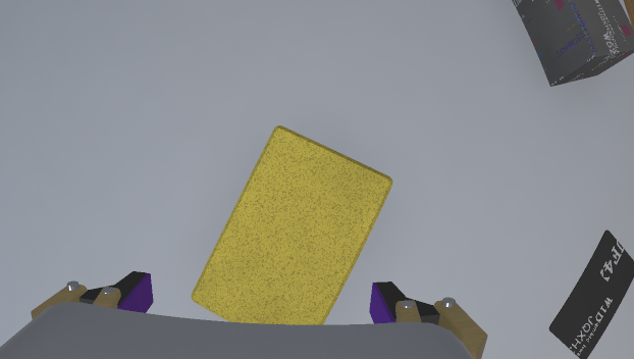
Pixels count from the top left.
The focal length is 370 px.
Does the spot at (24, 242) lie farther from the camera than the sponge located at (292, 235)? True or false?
true

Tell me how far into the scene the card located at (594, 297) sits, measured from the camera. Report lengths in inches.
8.3 in

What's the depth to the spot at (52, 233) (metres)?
0.220 m

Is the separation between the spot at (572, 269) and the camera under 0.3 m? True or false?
true

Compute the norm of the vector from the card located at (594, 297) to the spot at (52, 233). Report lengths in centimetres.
40.1 cm

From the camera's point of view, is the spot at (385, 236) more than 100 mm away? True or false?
true

